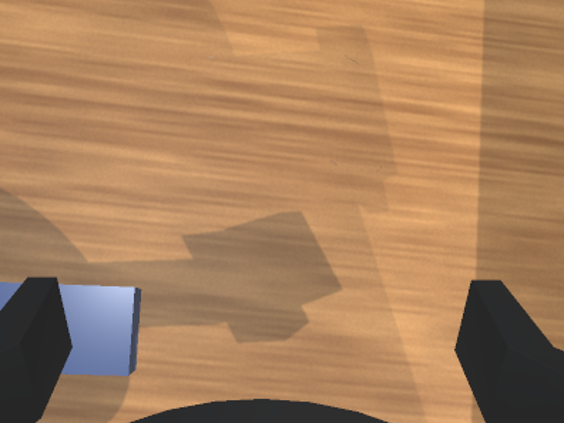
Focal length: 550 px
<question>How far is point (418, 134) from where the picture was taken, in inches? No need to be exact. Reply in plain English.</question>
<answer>About 7 in from the camera.</answer>
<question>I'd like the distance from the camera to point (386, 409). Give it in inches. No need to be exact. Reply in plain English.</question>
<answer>Its depth is about 6 in.</answer>
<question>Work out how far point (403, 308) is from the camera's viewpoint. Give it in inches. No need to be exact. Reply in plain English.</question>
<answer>Point (403, 308) sits about 6 in away.</answer>
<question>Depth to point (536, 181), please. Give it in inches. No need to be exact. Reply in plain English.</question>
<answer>Maybe 7 in.</answer>
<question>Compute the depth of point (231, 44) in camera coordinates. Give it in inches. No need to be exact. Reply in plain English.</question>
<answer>It's roughly 7 in from the lens.</answer>
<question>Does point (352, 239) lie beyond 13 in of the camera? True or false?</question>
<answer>False</answer>
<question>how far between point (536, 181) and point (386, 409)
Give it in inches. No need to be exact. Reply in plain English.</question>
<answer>The distance is about 3 in.</answer>
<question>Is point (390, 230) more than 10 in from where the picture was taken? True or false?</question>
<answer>False</answer>
